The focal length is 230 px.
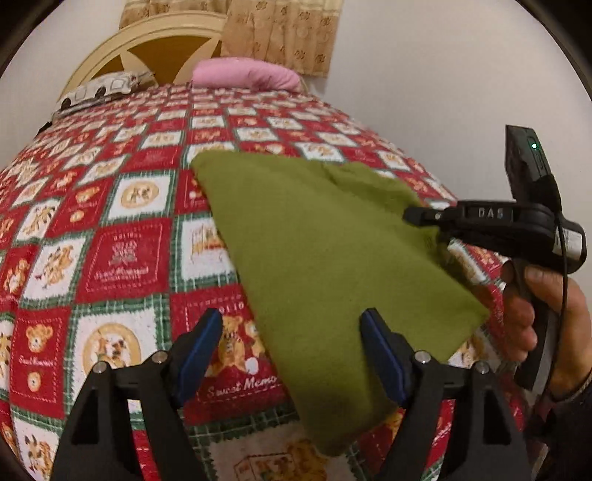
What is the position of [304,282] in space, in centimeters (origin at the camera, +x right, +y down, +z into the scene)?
(1.0, 1.9, 14.4)

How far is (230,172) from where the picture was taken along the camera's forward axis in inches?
9.19

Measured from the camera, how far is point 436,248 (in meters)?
0.20

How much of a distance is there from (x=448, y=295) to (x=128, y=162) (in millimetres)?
427

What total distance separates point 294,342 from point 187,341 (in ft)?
0.20

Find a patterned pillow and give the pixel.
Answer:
(99, 90)

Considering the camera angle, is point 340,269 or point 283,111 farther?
point 283,111

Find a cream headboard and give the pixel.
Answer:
(147, 40)

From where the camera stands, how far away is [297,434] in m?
0.10

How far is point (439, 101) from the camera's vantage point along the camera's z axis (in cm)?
85.7

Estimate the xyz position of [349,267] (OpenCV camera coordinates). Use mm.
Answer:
(41, 10, 150)

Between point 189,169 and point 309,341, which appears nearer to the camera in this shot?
point 309,341

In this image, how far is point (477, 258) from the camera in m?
0.26

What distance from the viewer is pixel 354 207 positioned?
227 mm

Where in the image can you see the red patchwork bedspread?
(122, 255)

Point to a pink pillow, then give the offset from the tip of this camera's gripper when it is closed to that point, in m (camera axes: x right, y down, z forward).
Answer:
(245, 74), offset (-0.198, -0.860, 0.669)

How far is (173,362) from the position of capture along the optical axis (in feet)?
0.23

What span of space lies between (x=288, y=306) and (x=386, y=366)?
0.07 meters

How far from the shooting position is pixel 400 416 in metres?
0.10

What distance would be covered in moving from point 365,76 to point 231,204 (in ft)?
5.87

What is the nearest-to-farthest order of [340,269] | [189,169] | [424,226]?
[340,269] < [424,226] < [189,169]

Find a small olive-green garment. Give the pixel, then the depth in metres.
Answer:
[318,255], 0.156 metres
